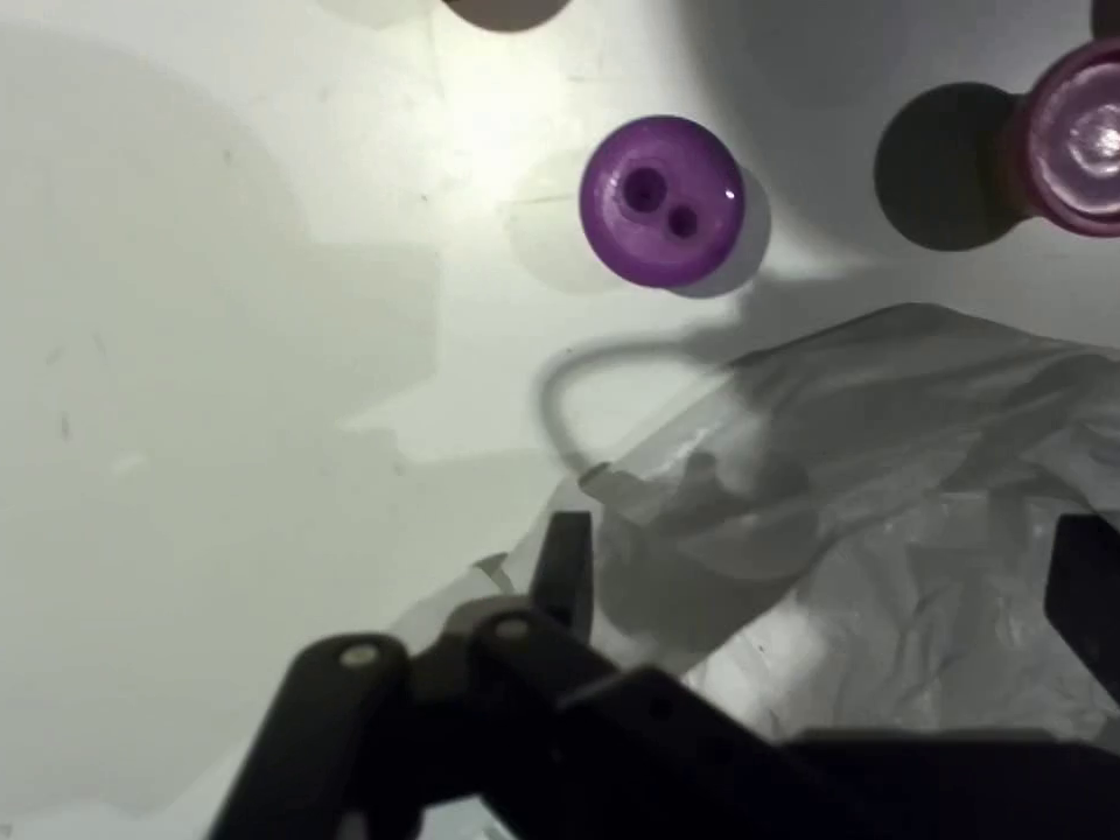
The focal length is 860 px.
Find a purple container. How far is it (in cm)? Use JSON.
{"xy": [662, 179], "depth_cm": 22.6}
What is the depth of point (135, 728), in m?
0.334
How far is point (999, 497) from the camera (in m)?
0.299
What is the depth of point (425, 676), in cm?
11.3
